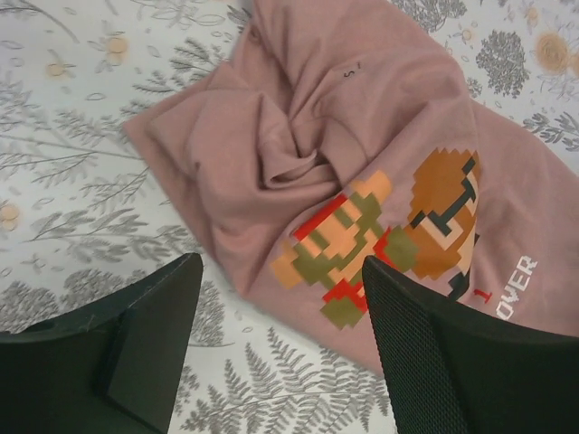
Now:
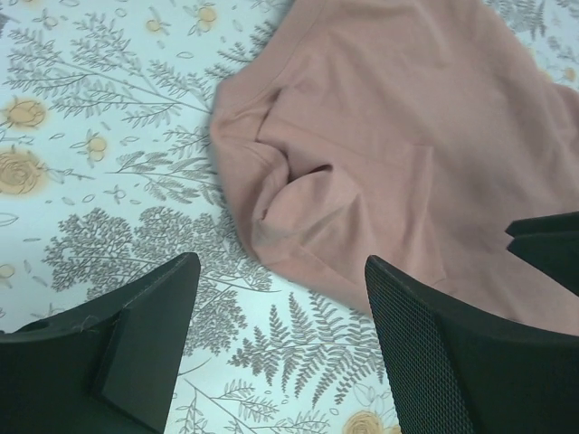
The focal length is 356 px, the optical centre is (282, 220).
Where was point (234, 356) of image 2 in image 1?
[188, 420]
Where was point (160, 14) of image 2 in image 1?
[62, 56]
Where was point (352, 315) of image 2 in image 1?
[324, 359]
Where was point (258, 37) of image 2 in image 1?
[180, 60]
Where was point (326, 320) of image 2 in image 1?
[292, 369]
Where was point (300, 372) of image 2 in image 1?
[267, 429]
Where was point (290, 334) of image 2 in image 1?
[251, 389]
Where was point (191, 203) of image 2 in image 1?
[121, 261]
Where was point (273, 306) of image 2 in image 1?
[228, 360]
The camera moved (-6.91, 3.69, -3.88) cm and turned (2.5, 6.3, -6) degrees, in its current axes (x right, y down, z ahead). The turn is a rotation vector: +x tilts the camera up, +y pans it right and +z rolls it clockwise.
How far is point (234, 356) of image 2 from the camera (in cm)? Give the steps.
Same point in image 1: (188, 420)
Lens distortion: small
Corrected for the turn = (188, 420) rotated by (-2.5, -6.3, 6) degrees = (119, 436)
Disparity in x = 119 − 234 = -115 px
Pixels from centre = 119 − 282 = -163 px
Depth = (focal length × move right − pixels from centre × move ahead) ÷ disparity = (356 × (-6.91) − (-163) × (-3.88)) ÷ (-115) = (-2459.96 − 632.44) ÷ (-115) = -3092.4 ÷ (-115) = 26.9 cm
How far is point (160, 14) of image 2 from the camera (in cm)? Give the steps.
Same point in image 1: (62, 56)
Lens distortion: small
Corrected for the turn = (62, 56) rotated by (-2.5, -6.3, 6) degrees = (29, 38)
Disparity in x = 29 − 160 = -131 px
Pixels from centre = 29 − 282 = -253 px
Depth = (focal length × move right − pixels from centre × move ahead) ÷ disparity = (356 × (-6.91) − (-253) × (-3.88)) ÷ (-131) = (-2459.96 − 981.64) ÷ (-131) = -3441.6 ÷ (-131) = 26.3 cm
